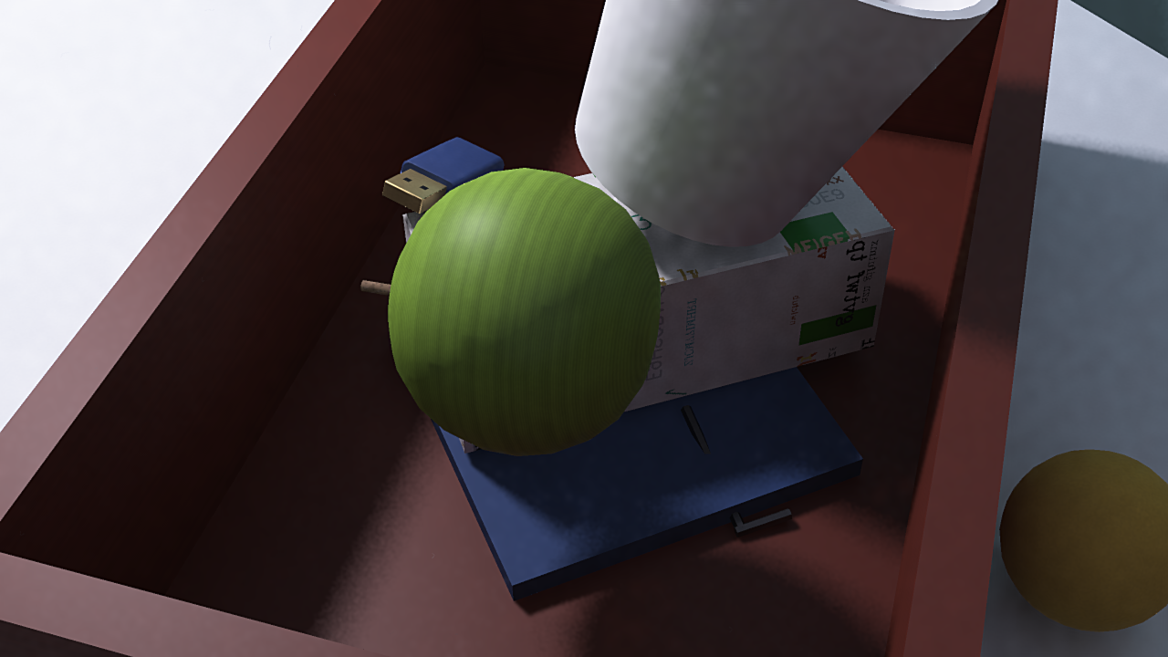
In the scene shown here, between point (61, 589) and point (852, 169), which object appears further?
point (852, 169)

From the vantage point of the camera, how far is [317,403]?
388mm

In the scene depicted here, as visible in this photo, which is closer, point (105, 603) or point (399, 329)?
point (105, 603)

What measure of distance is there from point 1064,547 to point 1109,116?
0.719ft

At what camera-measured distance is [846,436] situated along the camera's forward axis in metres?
0.368

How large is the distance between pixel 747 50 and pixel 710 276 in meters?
0.071

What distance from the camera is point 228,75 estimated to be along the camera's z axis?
19.86 inches

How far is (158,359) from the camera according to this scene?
0.319 metres

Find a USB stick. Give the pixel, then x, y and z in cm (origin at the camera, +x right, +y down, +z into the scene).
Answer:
(439, 173), at (-3.8, -4.1, 36.7)

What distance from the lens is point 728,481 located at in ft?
1.175

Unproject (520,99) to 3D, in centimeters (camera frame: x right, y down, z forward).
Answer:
(-2.2, -8.0, 48.6)

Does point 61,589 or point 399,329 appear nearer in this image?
point 61,589

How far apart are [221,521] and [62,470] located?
75 mm

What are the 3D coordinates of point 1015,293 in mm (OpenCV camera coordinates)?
(97, -8, 312)

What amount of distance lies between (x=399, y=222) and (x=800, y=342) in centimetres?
13.9

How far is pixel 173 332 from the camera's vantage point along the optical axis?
0.323 m

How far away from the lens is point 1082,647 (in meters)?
0.334

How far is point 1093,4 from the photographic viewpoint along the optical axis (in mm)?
883
